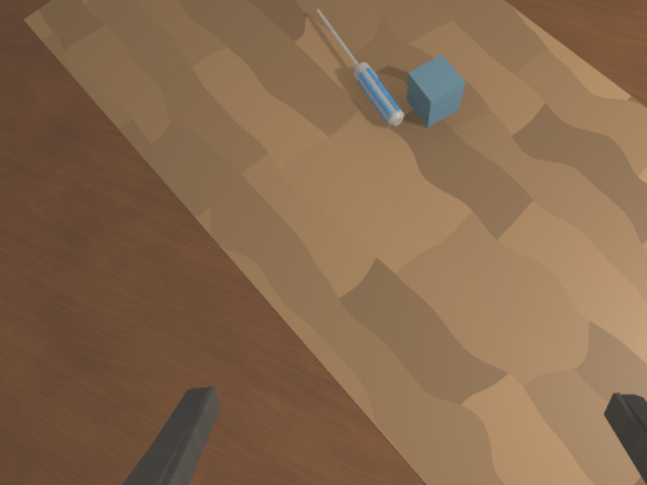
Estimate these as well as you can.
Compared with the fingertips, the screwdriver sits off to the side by 11 mm to the left.
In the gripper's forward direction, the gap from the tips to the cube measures 271 mm.
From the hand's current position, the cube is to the right.
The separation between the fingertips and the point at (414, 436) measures 197 mm.
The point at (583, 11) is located 409 mm from the end effector's fingertips.
